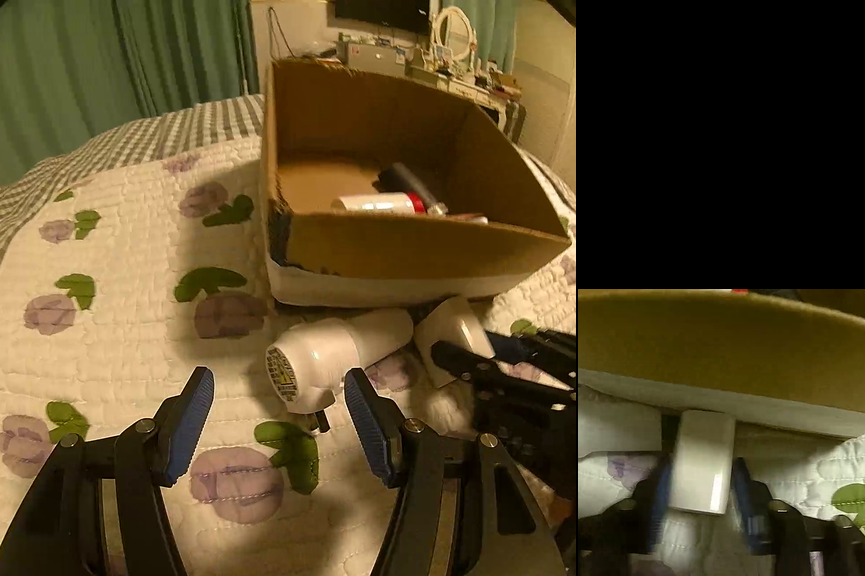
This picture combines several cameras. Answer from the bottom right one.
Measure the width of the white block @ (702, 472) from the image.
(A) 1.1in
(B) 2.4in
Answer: A
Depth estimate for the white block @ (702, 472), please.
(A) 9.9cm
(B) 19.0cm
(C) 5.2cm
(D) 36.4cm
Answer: A
